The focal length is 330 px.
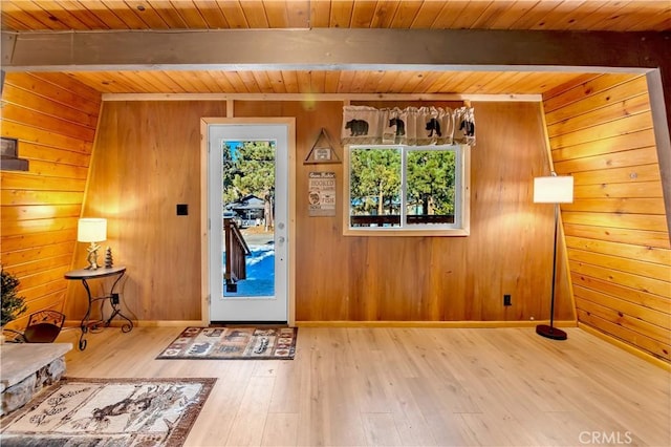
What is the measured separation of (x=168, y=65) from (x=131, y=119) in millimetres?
1744

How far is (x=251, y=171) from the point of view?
3520 mm

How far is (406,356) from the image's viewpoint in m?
2.88

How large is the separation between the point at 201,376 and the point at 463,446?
1.88 meters

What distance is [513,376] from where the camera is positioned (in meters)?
2.55

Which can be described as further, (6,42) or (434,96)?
(434,96)

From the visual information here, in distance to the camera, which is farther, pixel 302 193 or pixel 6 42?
pixel 302 193

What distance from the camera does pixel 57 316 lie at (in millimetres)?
3387

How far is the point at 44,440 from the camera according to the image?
1.82m

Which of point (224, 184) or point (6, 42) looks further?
point (224, 184)

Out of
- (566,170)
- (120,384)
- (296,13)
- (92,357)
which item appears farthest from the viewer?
(566,170)

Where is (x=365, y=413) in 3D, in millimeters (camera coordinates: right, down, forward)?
(189, 1203, 2074)

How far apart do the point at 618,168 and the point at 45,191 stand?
498 cm

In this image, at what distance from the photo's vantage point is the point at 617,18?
1.98 meters

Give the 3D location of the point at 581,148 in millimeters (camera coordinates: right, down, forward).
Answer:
(2336, -712, 3117)

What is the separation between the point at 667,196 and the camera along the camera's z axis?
2.07m

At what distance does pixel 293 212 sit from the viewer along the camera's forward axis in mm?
3502

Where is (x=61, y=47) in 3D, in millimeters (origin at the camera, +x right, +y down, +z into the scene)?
(-1740, -1114, 2082)

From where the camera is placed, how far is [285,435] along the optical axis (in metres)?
1.88

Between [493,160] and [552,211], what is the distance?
0.85 meters

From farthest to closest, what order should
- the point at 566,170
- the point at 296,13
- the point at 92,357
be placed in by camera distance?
the point at 566,170 > the point at 92,357 > the point at 296,13

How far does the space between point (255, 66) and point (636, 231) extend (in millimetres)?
3257

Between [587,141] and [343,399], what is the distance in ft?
10.2
